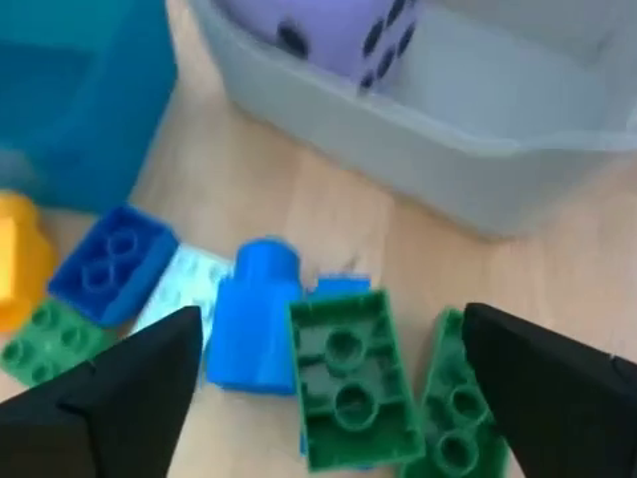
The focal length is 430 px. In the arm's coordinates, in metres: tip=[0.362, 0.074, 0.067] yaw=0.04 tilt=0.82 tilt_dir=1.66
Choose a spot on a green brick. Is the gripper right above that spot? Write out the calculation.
Green brick: pixel (343, 379)
Spot straight below the gripper: (327, 341)
Offset right in the picture ≈ 0.004 m
Offset up in the picture ≈ -0.011 m
Picture right, in the arm's axes = (cos(yaw), sin(yaw)) = (cos(0.04), sin(0.04)) = (0.999, 0.040)
Picture up, in the arm's axes = (-sin(yaw), cos(yaw)) = (-0.040, 0.999)
Move = offset right × picture right + offset up × picture up = 0.004 × (0.999, 0.040) + (-0.011) × (-0.040, 0.999) = (0.004, -0.011) m
New position = tip + move = (0.362, 0.074) + (0.004, -0.011) = (0.366, 0.063) m
Distance to move = √(0.004² + (-0.011)²) = 0.012 m
Lined up (within 0.02 m)? 0.012 < 0.02, so yes
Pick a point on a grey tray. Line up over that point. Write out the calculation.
Grey tray: pixel (486, 146)
Spot straight below the gripper: (327, 341)
Offset right in the picture ≈ 0.056 m
Offset up in the picture ≈ 0.063 m
Picture right, in the arm's axes = (cos(yaw), sin(yaw)) = (cos(0.04), sin(0.04)) = (0.999, 0.040)
Picture up, in the arm's axes = (-sin(yaw), cos(yaw)) = (-0.040, 0.999)
Move = offset right × picture right + offset up × picture up = 0.056 × (0.999, 0.040) + 0.063 × (-0.040, 0.999) = (0.053, 0.065) m
New position = tip + move = (0.362, 0.074) + (0.053, 0.065) = (0.415, 0.139) m
Distance to move = √(0.053² + 0.065²) = 0.084 m
Lined up before moving (within 0.02 m)? 0.084 ≥ 0.02, so no
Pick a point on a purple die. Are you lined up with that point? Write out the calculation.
Purple die: pixel (347, 32)
Spot straight below the gripper: (327, 341)
Offset right in the picture ≈ 0.012 m
Offset up in the picture ≈ 0.115 m
Picture right, in the arm's axes = (cos(yaw), sin(yaw)) = (cos(0.04), sin(0.04)) = (0.999, 0.040)
Picture up, in the arm's axes = (-sin(yaw), cos(yaw)) = (-0.040, 0.999)
Move = offset right × picture right + offset up × picture up = 0.012 × (0.999, 0.040) + 0.115 × (-0.040, 0.999) = (0.007, 0.115) m
New position = tip + move = (0.362, 0.074) + (0.007, 0.115) = (0.369, 0.189) m
Distance to move = √(0.007² + 0.115²) = 0.115 m
Lined up (within 0.02 m)? 0.115 ≥ 0.02, so no
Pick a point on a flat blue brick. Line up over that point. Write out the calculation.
Flat blue brick: pixel (108, 266)
Spot straight below the gripper: (327, 341)
Offset right in the picture ≈ -0.088 m
Offset up in the picture ≈ 0.040 m
Picture right, in the arm's axes = (cos(yaw), sin(yaw)) = (cos(0.04), sin(0.04)) = (0.999, 0.040)
Picture up, in the arm's axes = (-sin(yaw), cos(yaw)) = (-0.040, 0.999)
Move = offset right × picture right + offset up × picture up = -0.088 × (0.999, 0.040) + 0.040 × (-0.040, 0.999) = (-0.090, 0.036) m
New position = tip + move = (0.362, 0.074) + (-0.090, 0.036) = (0.272, 0.110) m
Distance to move = √((-0.090)² + 0.036²) = 0.097 m
Lined up before moving (within 0.02 m)? 0.097 ≥ 0.02, so no
